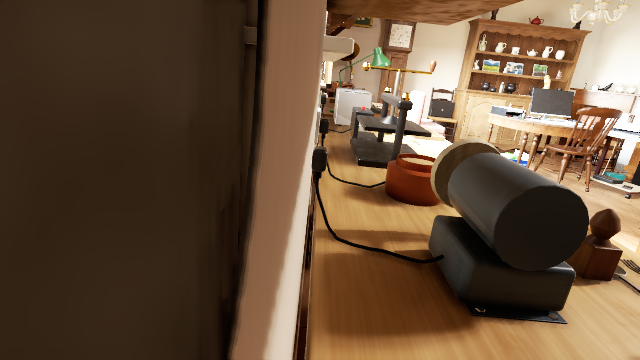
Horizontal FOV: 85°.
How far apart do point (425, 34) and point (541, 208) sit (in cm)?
603.3

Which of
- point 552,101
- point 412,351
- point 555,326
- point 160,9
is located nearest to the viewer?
point 160,9

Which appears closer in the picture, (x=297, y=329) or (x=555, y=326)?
(x=555, y=326)

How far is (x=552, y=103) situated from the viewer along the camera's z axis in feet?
15.364

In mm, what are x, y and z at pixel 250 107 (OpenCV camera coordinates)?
(-150, -156, 754)

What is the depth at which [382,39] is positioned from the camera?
5.782 meters

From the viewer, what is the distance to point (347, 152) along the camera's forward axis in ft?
4.244

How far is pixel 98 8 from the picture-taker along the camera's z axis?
0.817 ft

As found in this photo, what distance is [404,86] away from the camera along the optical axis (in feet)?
19.720

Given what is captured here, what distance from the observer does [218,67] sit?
0.549 m

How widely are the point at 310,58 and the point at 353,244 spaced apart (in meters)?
0.546

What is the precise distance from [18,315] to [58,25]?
17.5 cm

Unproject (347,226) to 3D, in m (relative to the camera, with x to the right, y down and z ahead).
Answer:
(0.054, 0.091, 0.684)

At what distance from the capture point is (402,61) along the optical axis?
5.678 metres

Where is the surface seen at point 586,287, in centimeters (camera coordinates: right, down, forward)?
(42.7, 17.2, 56.0)

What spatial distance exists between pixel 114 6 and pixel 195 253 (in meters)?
0.358

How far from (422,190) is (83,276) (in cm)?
69.4

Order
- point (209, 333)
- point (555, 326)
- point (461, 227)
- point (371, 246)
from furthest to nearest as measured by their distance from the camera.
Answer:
point (209, 333) > point (371, 246) > point (461, 227) > point (555, 326)

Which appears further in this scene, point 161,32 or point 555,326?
point 555,326

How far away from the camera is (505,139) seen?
5.779 m

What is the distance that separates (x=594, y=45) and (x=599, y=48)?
0.309 feet

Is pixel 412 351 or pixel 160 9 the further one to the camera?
pixel 412 351

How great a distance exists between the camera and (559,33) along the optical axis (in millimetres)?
5407
